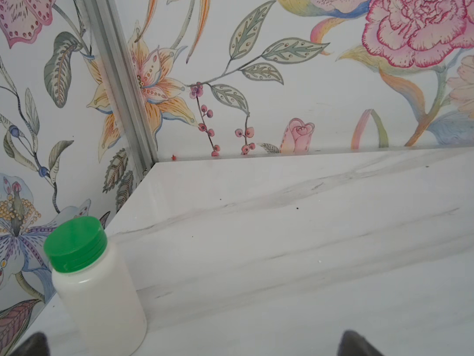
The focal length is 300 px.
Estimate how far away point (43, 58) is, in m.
0.377
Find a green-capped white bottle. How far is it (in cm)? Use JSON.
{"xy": [97, 295], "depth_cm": 20.3}
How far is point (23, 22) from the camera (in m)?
0.351
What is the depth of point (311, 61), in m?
0.430
